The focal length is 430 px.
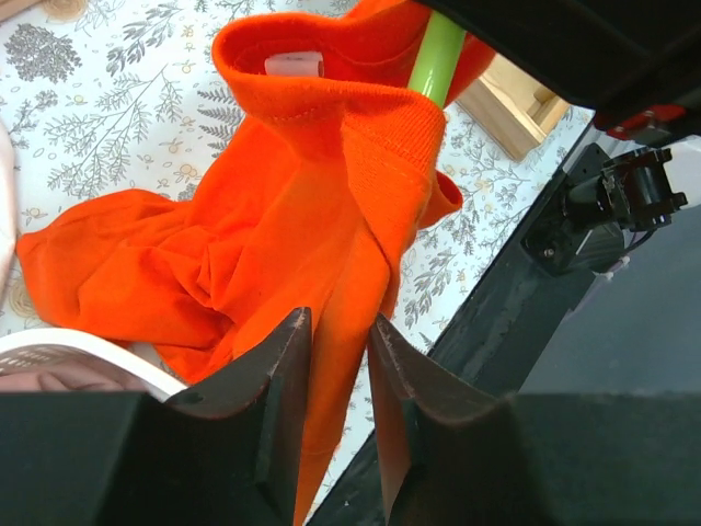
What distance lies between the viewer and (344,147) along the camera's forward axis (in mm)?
134

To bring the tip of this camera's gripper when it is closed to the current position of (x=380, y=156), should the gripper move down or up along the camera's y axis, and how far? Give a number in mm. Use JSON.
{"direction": "up", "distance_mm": 51}

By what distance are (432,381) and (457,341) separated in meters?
0.434

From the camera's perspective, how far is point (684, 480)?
30mm

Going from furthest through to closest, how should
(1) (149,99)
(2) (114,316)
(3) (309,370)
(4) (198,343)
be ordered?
(1) (149,99), (4) (198,343), (2) (114,316), (3) (309,370)

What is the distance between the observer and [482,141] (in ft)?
1.781

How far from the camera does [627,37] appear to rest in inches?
4.05

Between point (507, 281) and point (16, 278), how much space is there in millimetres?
516

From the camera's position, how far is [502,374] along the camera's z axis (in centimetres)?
51.0

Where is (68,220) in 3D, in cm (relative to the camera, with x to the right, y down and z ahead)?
(-24.6, -4.2, 38.3)

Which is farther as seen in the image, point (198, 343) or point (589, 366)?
point (589, 366)

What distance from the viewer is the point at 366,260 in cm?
13.3

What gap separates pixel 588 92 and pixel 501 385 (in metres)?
0.447

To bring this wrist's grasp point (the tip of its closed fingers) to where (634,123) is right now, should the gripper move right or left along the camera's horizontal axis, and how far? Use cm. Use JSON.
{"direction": "right", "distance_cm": 8.1}

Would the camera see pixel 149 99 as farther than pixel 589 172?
No

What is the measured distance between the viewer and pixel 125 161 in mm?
415

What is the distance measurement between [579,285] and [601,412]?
0.604 metres

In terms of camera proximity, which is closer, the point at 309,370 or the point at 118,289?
the point at 309,370

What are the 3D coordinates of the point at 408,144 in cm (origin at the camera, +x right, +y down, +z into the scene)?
(1.9, -3.5, 12.4)

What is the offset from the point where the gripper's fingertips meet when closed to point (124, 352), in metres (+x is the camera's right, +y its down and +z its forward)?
(-0.160, 0.045, 0.168)

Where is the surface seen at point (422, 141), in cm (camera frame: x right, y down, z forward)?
(2.3, -3.6, 12.3)

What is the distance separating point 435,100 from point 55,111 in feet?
1.370

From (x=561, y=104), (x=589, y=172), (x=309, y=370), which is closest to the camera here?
(x=309, y=370)

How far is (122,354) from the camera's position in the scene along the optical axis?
1.038 feet

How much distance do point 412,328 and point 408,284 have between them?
4.9 centimetres

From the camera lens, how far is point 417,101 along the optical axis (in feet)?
0.397

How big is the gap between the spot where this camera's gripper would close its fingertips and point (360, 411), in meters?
0.333
